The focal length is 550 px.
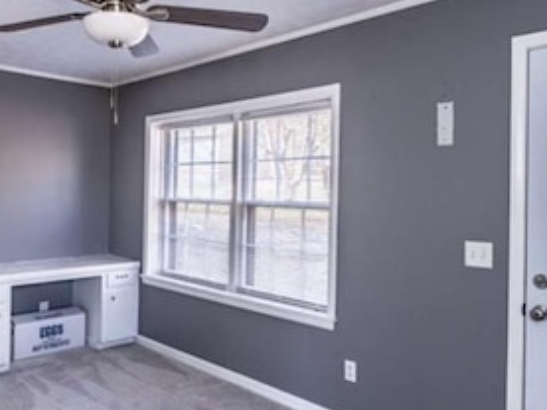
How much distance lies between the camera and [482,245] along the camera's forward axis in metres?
2.82

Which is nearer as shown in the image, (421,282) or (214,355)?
(421,282)

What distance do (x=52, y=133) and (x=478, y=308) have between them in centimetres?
381

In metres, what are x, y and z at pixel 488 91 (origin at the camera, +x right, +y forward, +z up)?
(1.04, 2.80, 0.56)

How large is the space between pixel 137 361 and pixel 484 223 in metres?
2.90

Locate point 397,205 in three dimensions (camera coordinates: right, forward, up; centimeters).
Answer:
(68, 316, 0)

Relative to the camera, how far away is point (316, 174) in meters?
3.67

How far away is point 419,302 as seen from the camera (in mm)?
3078

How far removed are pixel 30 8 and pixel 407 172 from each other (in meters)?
2.35

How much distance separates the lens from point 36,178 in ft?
15.7

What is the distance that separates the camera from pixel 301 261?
3768mm

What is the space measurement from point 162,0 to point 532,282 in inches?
92.9

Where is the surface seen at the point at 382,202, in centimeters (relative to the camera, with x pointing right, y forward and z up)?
(60, 324, 2)

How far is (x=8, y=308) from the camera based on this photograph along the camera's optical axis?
406 cm

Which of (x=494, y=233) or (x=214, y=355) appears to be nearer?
(x=494, y=233)

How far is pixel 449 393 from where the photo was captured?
9.71 ft

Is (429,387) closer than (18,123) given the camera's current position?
Yes

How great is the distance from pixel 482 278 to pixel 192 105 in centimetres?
258

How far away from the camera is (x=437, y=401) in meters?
3.00

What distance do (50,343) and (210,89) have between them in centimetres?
249

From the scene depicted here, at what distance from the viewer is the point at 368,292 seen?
3.30 meters
